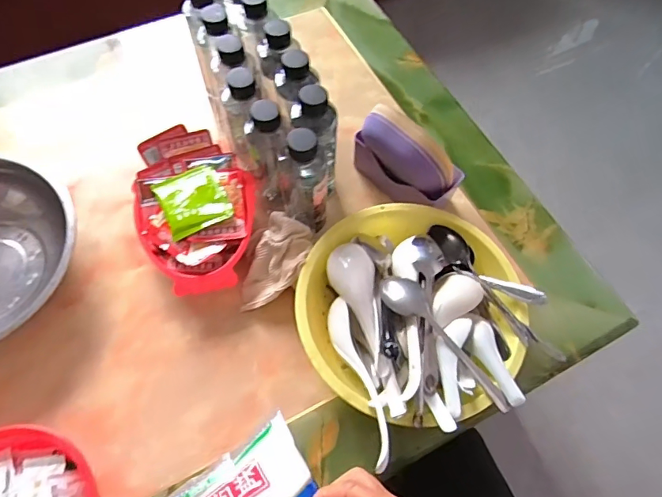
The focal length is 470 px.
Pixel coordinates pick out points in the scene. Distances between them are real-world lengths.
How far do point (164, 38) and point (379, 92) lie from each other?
34.8 centimetres

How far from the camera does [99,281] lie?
0.59m

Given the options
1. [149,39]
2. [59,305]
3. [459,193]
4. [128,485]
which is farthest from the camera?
[149,39]

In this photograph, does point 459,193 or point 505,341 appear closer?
point 505,341

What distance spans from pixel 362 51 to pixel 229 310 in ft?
1.60

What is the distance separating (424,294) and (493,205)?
0.703 ft

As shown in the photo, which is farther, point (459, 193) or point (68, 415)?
point (459, 193)

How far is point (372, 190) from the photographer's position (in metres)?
0.66

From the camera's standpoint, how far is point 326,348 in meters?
0.53

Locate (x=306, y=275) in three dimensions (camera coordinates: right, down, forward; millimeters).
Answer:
(-28, 31, 535)

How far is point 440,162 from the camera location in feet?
1.83

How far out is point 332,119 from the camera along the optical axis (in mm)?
525

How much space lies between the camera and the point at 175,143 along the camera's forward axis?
24.35 inches

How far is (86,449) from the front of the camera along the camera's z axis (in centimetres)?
50.4

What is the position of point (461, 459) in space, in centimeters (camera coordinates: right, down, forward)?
(15.5, 25.1, 56.2)

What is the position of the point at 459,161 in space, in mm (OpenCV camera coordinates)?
(188, -128, 690)

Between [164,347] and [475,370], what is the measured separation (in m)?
0.35

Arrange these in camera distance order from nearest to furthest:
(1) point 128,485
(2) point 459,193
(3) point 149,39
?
1. (1) point 128,485
2. (2) point 459,193
3. (3) point 149,39

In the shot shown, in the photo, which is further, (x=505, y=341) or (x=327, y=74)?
(x=327, y=74)

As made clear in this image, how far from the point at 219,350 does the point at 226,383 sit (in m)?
0.04

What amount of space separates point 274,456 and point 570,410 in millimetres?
1206

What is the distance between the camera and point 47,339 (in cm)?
55.4

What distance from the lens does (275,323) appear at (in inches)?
22.22
